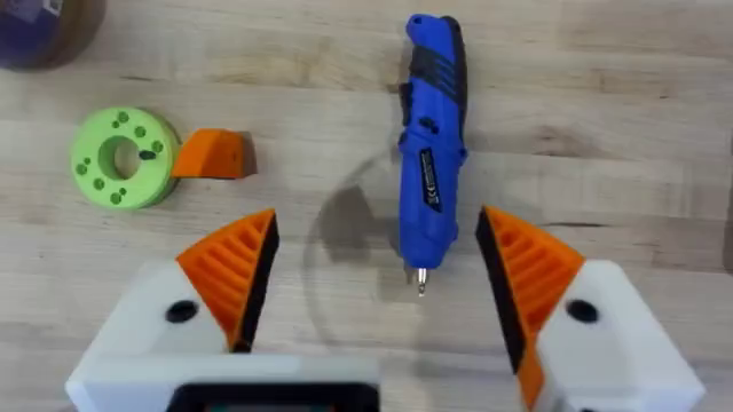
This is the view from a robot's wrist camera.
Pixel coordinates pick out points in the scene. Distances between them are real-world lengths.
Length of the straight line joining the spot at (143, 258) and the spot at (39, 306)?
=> 10.8 centimetres.
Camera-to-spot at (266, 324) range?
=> 37.6 centimetres.
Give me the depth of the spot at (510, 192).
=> 36.5 centimetres.
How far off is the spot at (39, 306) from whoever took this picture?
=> 38.1 centimetres.
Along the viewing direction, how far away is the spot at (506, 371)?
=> 37.2 centimetres.
